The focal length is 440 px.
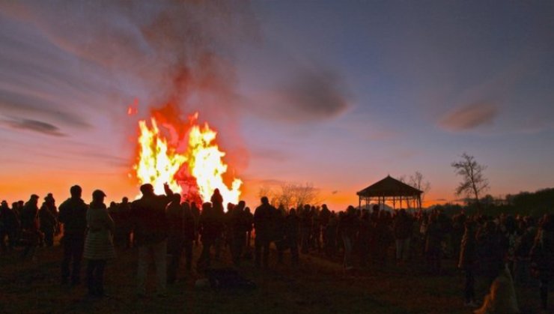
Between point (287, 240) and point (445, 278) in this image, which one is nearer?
point (445, 278)

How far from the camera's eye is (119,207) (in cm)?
1844

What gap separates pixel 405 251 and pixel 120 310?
12.8 metres

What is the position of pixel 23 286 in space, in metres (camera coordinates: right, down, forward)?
(-5.63, 2.88, 9.80)

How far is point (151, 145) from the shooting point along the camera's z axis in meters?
26.8

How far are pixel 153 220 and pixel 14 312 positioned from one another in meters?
2.76

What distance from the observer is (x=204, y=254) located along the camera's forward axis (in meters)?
12.4

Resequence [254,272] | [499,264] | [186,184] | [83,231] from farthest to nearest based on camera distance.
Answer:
[186,184], [254,272], [83,231], [499,264]

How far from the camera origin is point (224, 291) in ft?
32.2

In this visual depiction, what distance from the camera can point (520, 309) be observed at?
9094 mm

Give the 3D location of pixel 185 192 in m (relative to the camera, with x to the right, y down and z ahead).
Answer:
(-5.56, 2.18, 26.70)

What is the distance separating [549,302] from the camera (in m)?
10.1

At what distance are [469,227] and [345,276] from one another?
15.3 feet

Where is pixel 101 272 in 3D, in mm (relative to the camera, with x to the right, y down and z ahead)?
(-3500, 2299, 8789)

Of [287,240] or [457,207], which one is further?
[457,207]

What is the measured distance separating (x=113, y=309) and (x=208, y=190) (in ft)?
65.1

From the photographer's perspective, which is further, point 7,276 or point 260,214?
point 260,214

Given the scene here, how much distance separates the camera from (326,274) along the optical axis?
1325 centimetres

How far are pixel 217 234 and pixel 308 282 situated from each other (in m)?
2.99

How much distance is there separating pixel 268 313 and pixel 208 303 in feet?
4.37

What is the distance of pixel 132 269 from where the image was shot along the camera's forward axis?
42.7 feet

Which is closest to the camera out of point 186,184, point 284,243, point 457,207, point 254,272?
point 254,272

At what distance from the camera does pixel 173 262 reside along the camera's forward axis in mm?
10602
